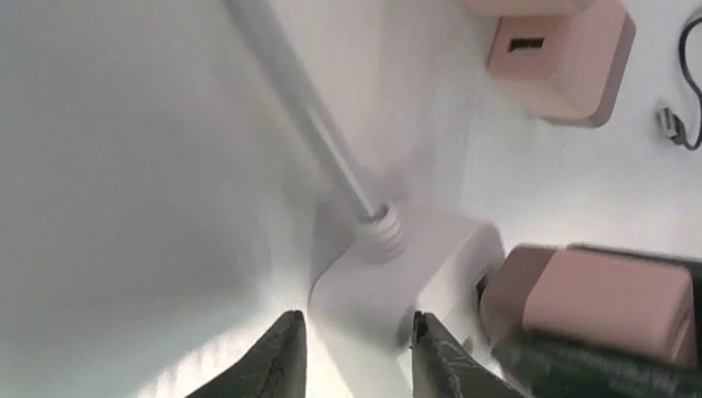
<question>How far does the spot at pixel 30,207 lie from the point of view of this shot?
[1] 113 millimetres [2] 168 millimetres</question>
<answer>1</answer>
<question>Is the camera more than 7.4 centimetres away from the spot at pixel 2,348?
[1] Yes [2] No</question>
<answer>1</answer>
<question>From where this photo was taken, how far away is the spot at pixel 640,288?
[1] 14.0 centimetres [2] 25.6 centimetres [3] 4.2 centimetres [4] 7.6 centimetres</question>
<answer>1</answer>
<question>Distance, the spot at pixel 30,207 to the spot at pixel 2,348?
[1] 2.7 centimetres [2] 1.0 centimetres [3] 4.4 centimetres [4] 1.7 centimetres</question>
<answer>1</answer>
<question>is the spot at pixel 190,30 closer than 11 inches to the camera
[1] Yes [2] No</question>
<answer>1</answer>
